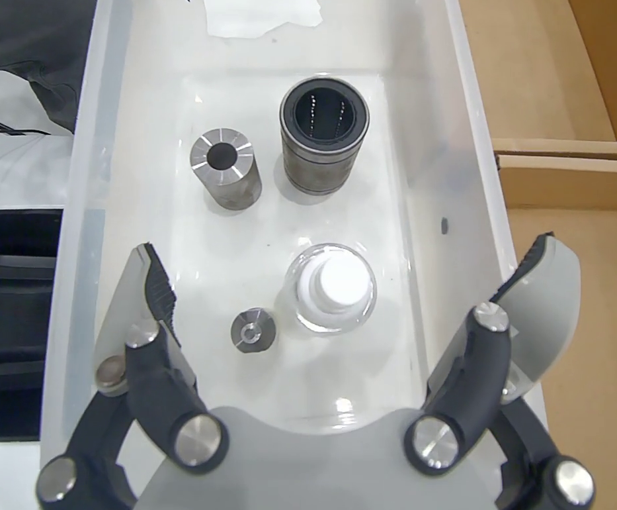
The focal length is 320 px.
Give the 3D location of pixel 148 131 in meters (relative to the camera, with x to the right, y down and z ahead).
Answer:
(-0.122, -0.093, 0.237)

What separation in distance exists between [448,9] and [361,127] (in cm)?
8.4

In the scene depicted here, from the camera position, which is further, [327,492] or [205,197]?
[205,197]

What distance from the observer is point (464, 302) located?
0.554 ft

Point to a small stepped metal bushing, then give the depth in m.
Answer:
(252, 328), 0.174 m

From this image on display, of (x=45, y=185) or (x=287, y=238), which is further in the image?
(x=45, y=185)

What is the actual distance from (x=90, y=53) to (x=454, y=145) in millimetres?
192

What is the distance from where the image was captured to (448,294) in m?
0.19

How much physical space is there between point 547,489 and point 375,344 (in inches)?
6.39

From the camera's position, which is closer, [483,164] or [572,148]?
[483,164]

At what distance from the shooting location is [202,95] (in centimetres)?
25.1

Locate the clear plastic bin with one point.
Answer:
(469, 84)

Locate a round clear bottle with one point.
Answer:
[332,294]

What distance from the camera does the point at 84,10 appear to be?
384 mm

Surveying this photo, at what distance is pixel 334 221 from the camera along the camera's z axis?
0.779 ft

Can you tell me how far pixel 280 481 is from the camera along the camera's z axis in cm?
5.7

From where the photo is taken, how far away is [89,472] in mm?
73

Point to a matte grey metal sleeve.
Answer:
(224,171)

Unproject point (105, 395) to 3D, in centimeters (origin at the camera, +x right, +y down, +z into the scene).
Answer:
(-5.3, 3.6, 8.7)

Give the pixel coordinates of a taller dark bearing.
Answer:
(322, 136)

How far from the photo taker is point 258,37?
0.22 meters

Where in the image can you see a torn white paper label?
(262,7)

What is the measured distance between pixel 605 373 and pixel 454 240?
179 millimetres
